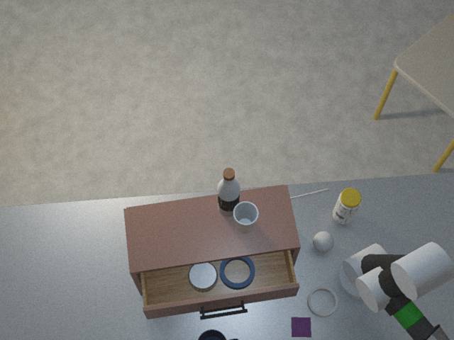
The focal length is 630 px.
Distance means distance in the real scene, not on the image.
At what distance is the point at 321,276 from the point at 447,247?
1.373 ft

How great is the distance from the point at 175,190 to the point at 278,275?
1187mm

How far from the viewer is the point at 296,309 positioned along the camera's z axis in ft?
6.343

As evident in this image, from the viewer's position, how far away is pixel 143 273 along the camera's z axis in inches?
69.44

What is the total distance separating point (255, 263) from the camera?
1.853 metres

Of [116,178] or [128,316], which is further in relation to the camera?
[116,178]

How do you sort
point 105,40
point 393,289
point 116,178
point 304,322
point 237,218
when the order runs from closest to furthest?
point 393,289
point 237,218
point 304,322
point 116,178
point 105,40

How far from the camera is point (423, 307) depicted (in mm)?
1937

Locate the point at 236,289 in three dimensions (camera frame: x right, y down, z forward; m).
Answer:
(0.027, 0.343, 1.813)

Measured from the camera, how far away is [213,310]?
185.9 cm

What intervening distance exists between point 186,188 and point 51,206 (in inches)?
37.39

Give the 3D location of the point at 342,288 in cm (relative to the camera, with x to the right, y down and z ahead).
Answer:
(35.7, 36.6, 194.5)

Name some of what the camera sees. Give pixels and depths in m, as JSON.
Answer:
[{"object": "bottle", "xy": [228, 193], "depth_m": 1.652}]

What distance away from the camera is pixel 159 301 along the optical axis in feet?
5.920

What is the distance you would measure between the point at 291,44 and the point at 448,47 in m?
0.850

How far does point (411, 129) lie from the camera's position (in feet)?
10.098

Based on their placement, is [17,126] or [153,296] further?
[17,126]

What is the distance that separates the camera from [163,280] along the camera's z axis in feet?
6.004
